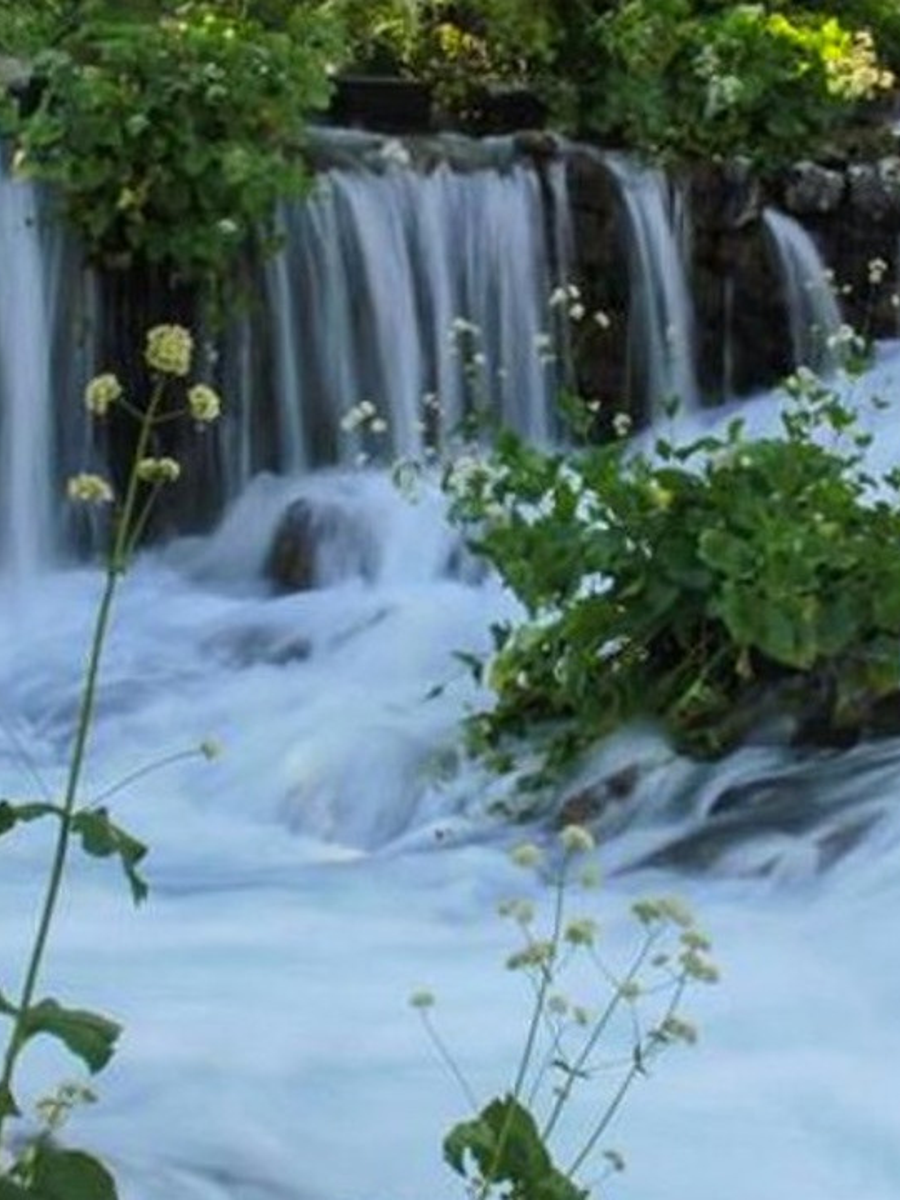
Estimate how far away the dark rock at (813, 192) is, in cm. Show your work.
Endpoints: (780, 190), (845, 190)
Actual span ~ 24.3 cm
Span in the image = 845 - 780 = 65 px
Focal length ~ 2900 px
Depth = focal length * actual span / span in the image = 2900 * 24.3 / 65 = 1084.2 cm
